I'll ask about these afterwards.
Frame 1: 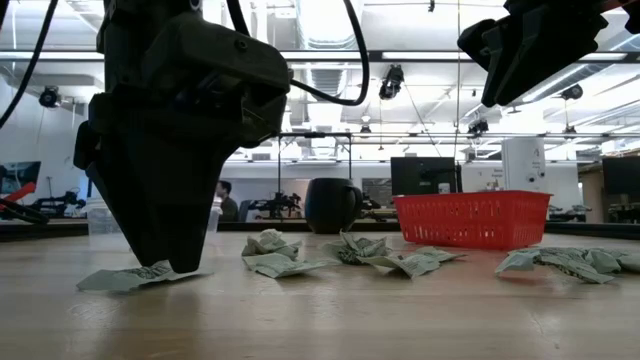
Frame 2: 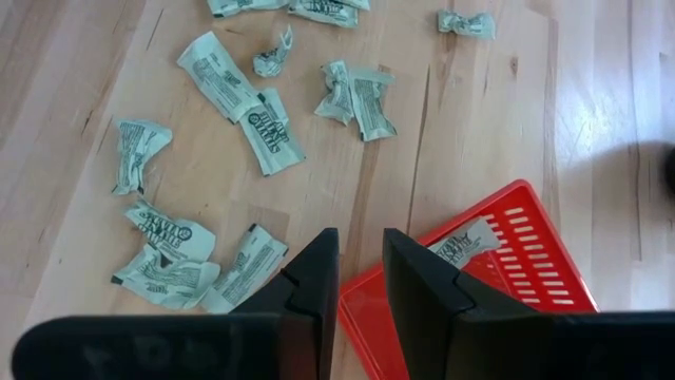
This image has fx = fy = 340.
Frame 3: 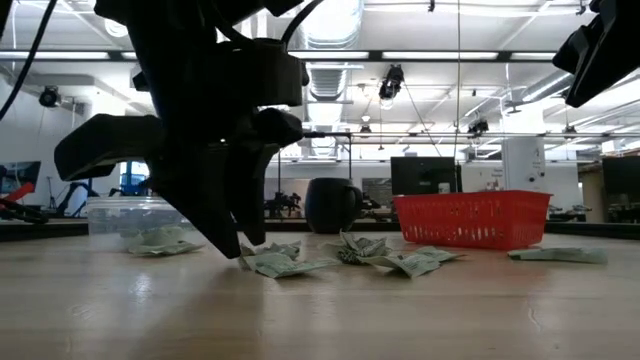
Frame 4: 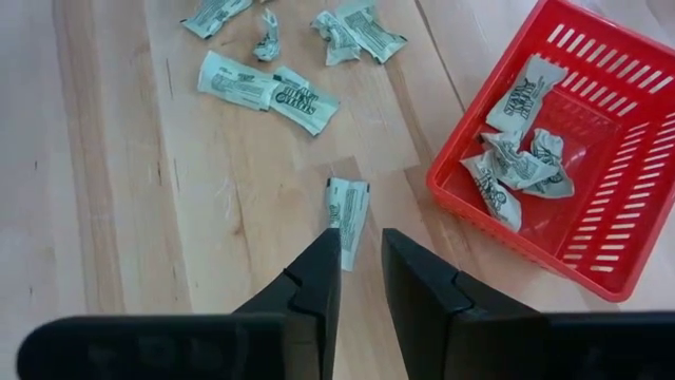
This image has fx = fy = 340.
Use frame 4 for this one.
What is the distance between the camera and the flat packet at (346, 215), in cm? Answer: 23.3 cm
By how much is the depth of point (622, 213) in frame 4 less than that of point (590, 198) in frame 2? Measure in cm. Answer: 10.9 cm
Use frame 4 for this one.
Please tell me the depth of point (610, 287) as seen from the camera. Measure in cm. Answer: 17.1 cm
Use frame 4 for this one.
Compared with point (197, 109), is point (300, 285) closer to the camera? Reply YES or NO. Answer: YES
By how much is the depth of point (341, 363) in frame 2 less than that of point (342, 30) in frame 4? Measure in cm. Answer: 3.8 cm
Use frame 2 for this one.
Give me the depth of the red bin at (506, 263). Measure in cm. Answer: 26.0 cm
